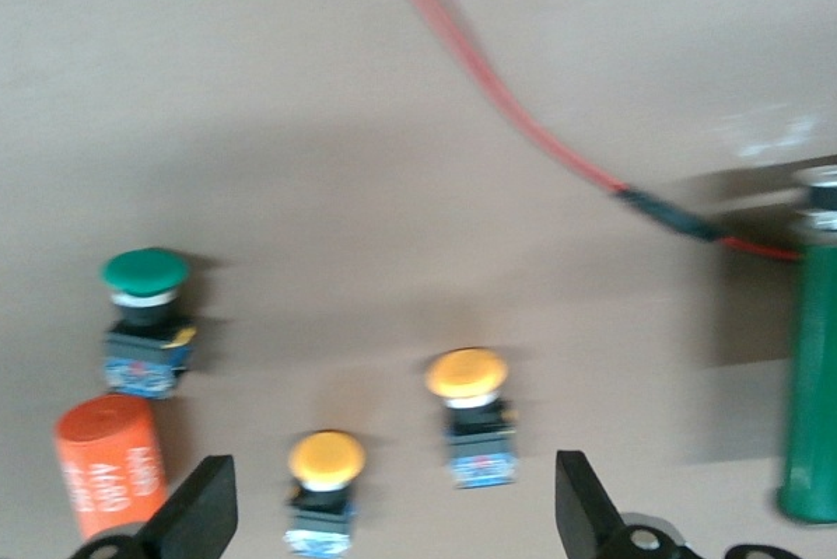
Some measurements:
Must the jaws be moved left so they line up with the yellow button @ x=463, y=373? nope
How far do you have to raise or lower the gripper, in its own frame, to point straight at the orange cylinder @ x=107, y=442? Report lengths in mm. It's 51 millimetres down in the gripper's frame.
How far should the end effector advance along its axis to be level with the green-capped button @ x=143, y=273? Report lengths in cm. Close to 11.6 centimetres.
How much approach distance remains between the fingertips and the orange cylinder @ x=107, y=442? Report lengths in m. Roughly 0.131 metres.
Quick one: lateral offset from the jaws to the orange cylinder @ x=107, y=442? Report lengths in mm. Estimate: 171 millimetres left.
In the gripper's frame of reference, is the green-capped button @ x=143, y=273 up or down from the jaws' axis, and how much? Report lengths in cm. The gripper should go 4.5 centimetres up.
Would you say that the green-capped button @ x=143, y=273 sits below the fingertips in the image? Nope.
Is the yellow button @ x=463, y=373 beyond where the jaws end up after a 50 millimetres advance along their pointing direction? yep
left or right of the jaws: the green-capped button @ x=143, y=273 The green-capped button @ x=143, y=273? left.
